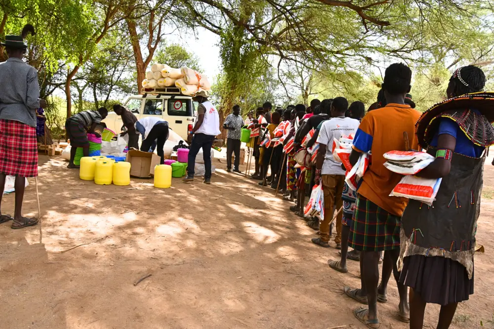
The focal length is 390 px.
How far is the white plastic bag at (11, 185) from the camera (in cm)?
565.6
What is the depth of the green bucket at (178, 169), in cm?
834.4
